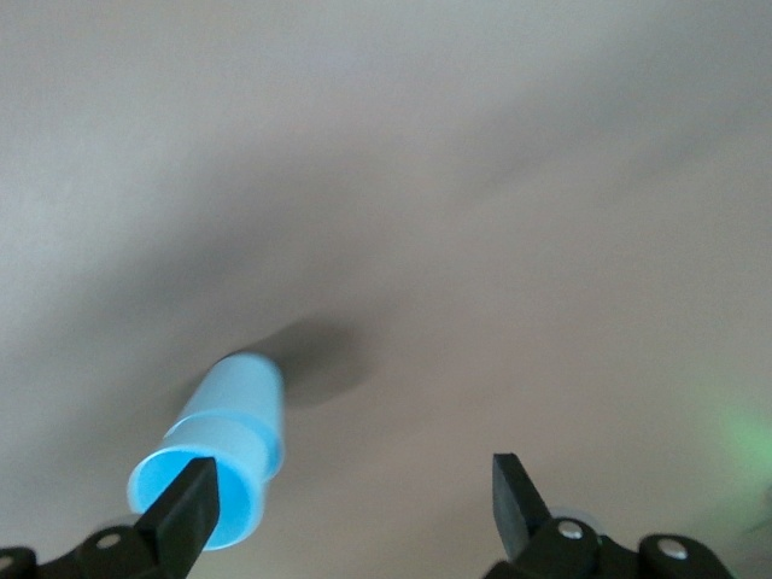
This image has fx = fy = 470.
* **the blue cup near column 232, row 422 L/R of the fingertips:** Left
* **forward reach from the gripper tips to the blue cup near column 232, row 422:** 0.096 metres
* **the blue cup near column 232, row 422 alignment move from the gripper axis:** 0.076 metres to the left and 0.025 metres down
